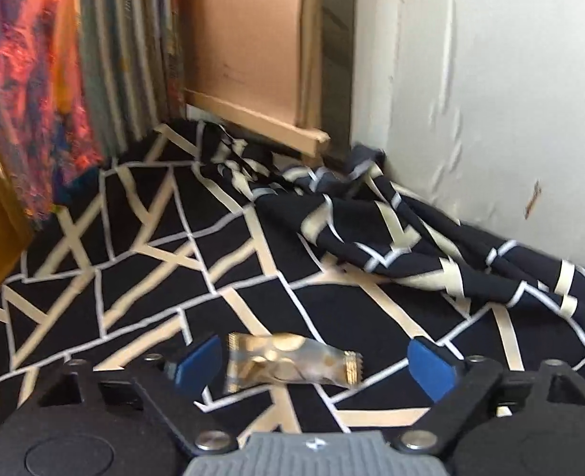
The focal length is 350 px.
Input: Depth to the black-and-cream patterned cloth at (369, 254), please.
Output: Approx. 209 mm
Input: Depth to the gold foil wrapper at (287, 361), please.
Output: Approx. 173 mm
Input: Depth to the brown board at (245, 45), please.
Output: Approx. 259 mm
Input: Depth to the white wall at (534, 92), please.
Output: Approx. 158 mm
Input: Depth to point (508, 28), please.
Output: Approx. 146 mm
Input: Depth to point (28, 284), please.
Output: Approx. 227 mm
